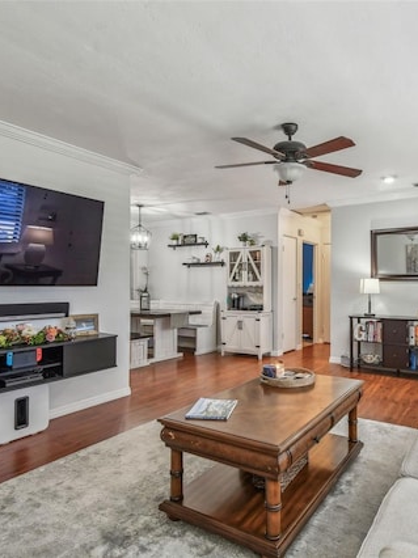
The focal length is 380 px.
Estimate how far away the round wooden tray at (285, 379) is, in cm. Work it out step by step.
Edges: (259, 378), (315, 378)
Actual size ≈ 36.7 cm
Size in the image = 315 - 259 = 56 px
Depth = focal length * actual size / size in the image = 380 * 36.7 / 56 = 249.0 cm
